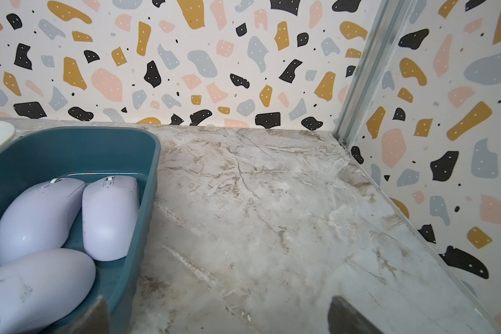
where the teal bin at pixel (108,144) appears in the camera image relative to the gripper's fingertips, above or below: Above.
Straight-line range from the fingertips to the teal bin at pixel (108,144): 10.3 inches.
